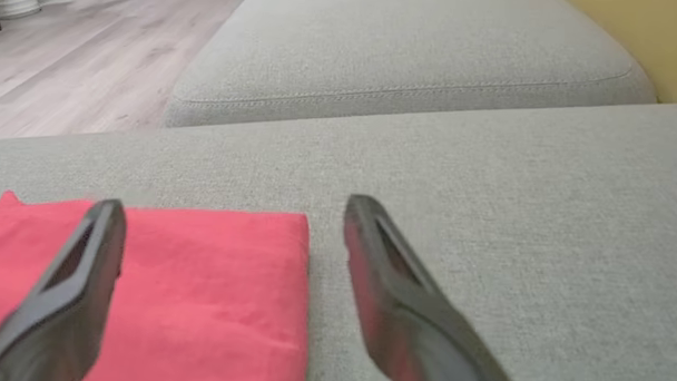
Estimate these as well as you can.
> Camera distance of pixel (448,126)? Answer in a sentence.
Pixel (448,126) is at a depth of 431 millimetres.
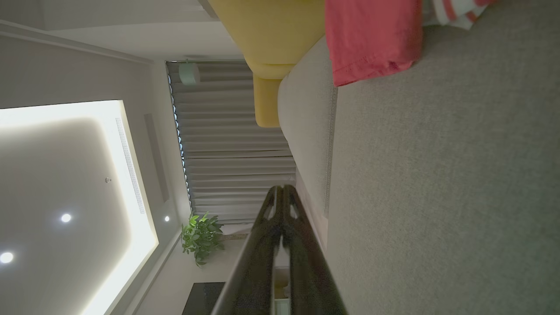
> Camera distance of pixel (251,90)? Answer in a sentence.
Pixel (251,90) is at a depth of 3411 millimetres.
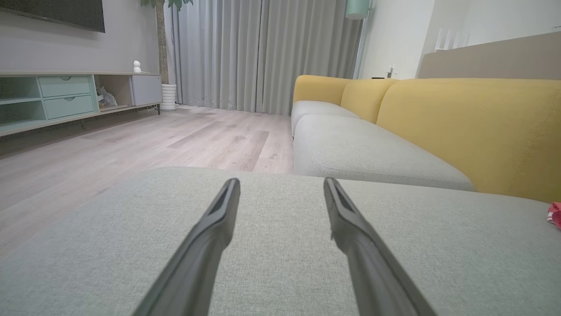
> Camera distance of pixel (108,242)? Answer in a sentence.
Pixel (108,242) is at a depth of 246 millimetres.
